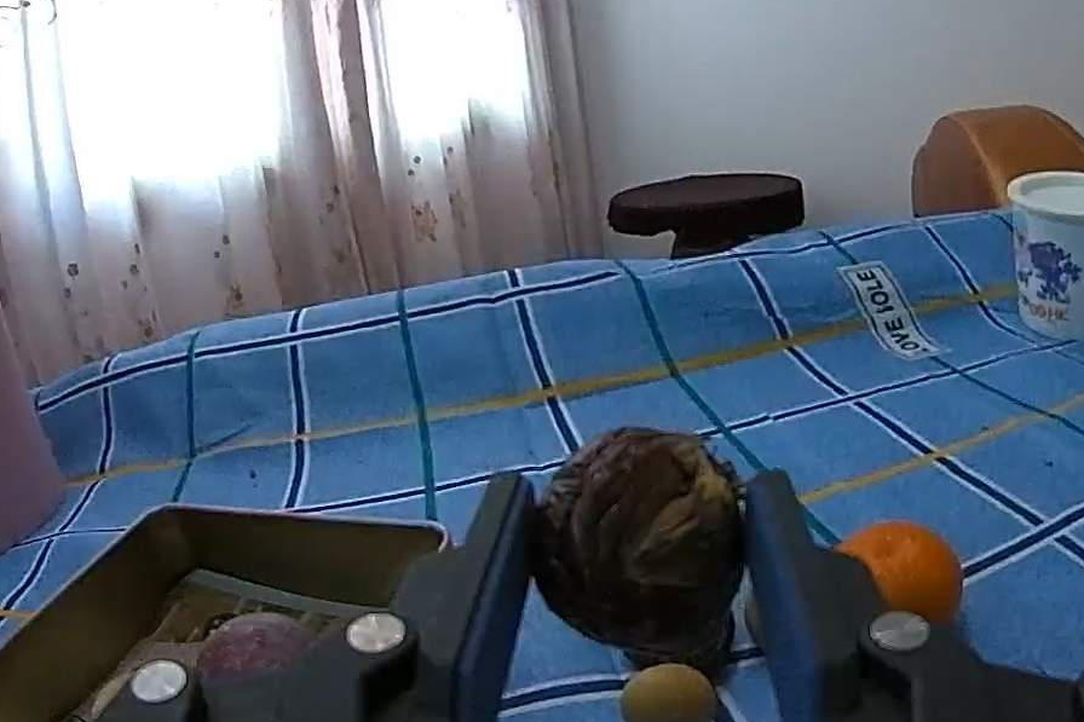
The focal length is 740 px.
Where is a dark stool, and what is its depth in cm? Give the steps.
Location: (709, 213)
Opposite edges: (611, 227), (804, 200)
Span in the image = sqrt((804 - 611)^2 + (227 - 200)^2) = 195 px
Real span ≈ 58.5 cm
Depth = focal length * real span / span in the image = 740 * 58.5 / 195 = 222.0 cm
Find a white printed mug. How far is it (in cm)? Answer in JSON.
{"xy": [1079, 240], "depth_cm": 40.9}
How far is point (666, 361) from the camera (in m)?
0.46
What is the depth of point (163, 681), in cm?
6.2
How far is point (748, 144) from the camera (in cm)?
256.5
